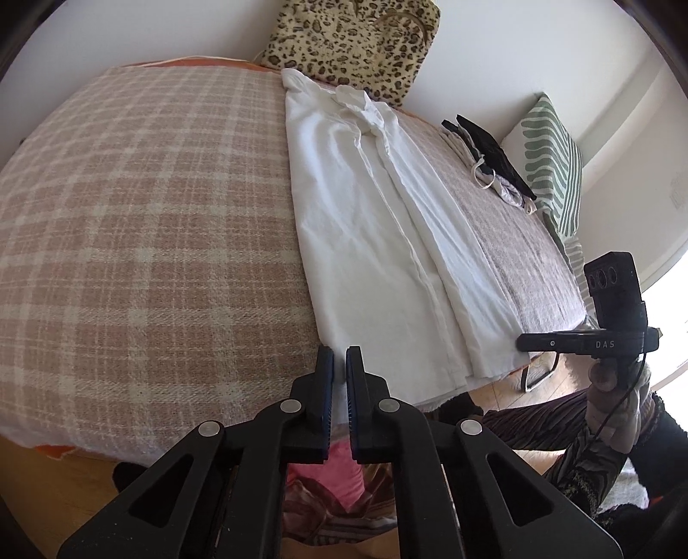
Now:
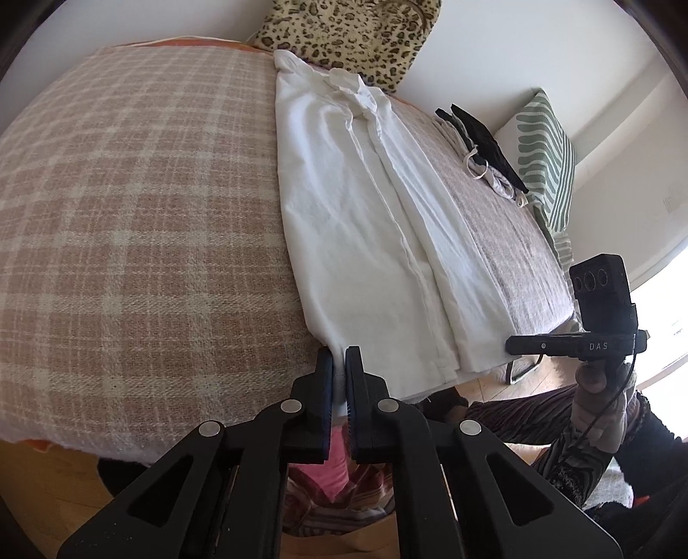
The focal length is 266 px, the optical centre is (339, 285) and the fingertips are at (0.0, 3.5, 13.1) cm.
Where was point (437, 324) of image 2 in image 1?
[447, 331]
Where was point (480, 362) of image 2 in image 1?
[492, 368]
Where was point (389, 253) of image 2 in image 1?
[400, 266]
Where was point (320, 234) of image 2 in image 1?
[334, 250]
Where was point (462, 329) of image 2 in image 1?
[473, 336]
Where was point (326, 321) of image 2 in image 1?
[340, 331]
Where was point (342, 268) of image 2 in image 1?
[355, 282]
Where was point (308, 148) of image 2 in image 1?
[320, 167]
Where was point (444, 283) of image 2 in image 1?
[454, 293]
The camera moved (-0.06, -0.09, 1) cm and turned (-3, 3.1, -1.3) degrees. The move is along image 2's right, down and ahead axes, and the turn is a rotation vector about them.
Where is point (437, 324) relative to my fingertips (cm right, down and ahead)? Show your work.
In image 1: (447, 331)
Lens distortion: small
With the camera's turn undone = (447, 331) rotated by (3, -3.1, 1.3) degrees = (429, 318)
Shift in x = 429 - 437 = -8 px, too small to triangulate
Estimated depth ≈ 16.7 cm
Right of the camera ≈ 6.5 cm
Down from the camera ≈ 2.6 cm
Offset = (right, down, depth) - fingertips = (6.5, 2.6, 16.7) - (0.0, 3.5, 13.1) = (6.5, -0.9, 3.6) cm
Between the fingers? no
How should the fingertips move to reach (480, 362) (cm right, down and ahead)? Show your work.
In image 1: (492, 368)
Lens distortion: too large to triangulate
Estimated depth ≈ 17.3 cm
Right of the camera ≈ 10.6 cm
Down from the camera ≈ 5.8 cm
Offset = (right, down, depth) - fingertips = (10.6, 5.8, 17.3) - (0.0, 3.5, 13.1) = (10.6, 2.3, 4.2) cm
Between the fingers? no
